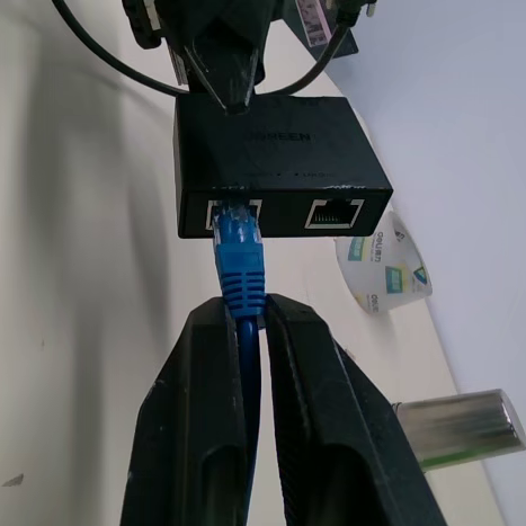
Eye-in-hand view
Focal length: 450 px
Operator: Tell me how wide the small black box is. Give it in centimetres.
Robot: 4.5
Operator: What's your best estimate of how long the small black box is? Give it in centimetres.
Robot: 6.4
